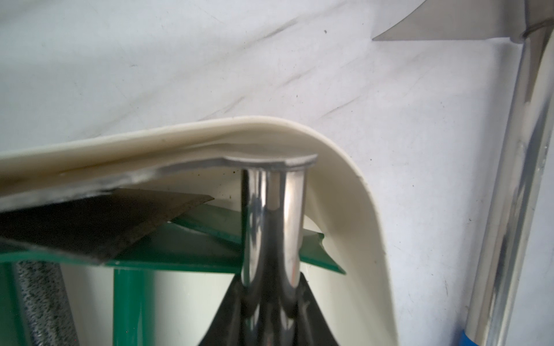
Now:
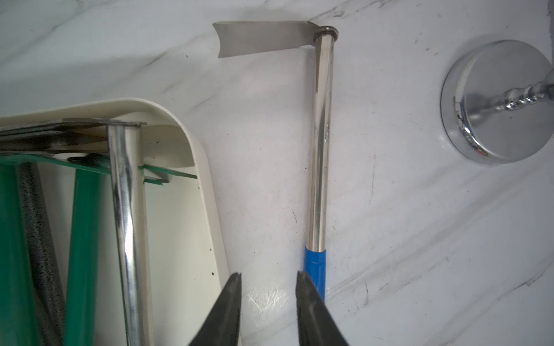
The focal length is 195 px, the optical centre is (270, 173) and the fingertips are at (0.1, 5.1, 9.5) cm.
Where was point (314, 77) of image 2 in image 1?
[524, 82]
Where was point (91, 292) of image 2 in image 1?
out of view
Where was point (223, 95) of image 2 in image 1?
[371, 100]
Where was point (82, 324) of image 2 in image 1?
out of view
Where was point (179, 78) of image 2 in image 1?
[311, 64]
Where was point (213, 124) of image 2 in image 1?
[352, 142]
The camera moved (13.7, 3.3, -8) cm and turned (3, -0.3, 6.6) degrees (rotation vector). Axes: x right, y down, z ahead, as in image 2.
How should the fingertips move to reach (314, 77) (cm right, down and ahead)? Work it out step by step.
Match in image 1: (524, 82)
Lens distortion: small
Without the rotation = (524, 82) rotated by (-3, 0.3, -6.6) degrees = (509, 66)
Parallax in x = 509 − 314 = 195 px
Pixels from centre = 509 − 270 = 239 px
Depth = (focal length × move right − pixels from centre × move ahead) ÷ parallax = (195 × 13.7 − 239 × (-8)) ÷ 195 = (2671.5 − (-1912)) ÷ 195 = 4583.5 ÷ 195 = 23.5 cm
Right of the camera ≈ 5.4 cm
Down from the camera ≈ -10.7 cm
From the fingertips = (right, down, depth) − fingertips = (5.4, -10.7, 23.5) − (0.1, 5.1, 9.5) = (5.3, -15.8, 14.0) cm
Would closing now pinch that exact spot? no
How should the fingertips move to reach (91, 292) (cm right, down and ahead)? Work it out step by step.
Match in image 1: out of view, so can't triangulate
Depth by eye ≈ 19.5 cm
Right of the camera ≈ -18.0 cm
Down from the camera ≈ 11.2 cm
From the fingertips = (right, down, depth) − fingertips = (-18.0, 11.2, 19.5) − (0.1, 5.1, 9.5) = (-18.1, 6.1, 10.0) cm
Would closing now pinch that exact spot? no
